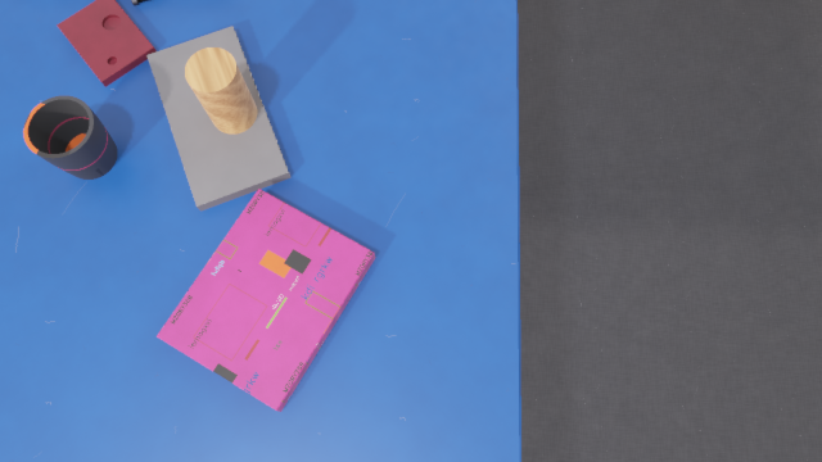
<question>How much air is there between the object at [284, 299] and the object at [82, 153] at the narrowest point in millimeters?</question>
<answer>122</answer>
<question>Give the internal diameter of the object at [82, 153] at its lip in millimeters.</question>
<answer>47</answer>
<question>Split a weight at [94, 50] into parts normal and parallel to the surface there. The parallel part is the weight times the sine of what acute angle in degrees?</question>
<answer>0</answer>
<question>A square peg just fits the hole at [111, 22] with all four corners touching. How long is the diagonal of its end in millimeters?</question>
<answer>17</answer>
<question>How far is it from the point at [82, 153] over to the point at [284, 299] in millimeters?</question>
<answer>193</answer>
